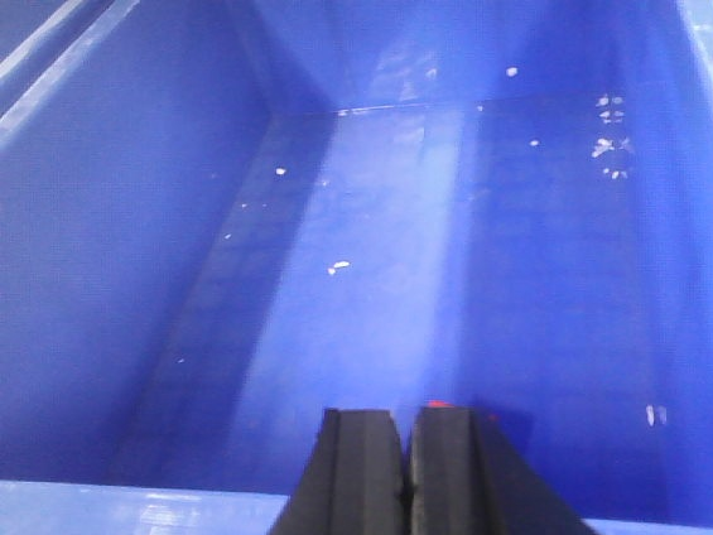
whats the distance gripper tips -> the large blue bin
[1] 0.19 m
[2] 0.36 m
[3] 0.05 m
[4] 0.10 m
=> [2]
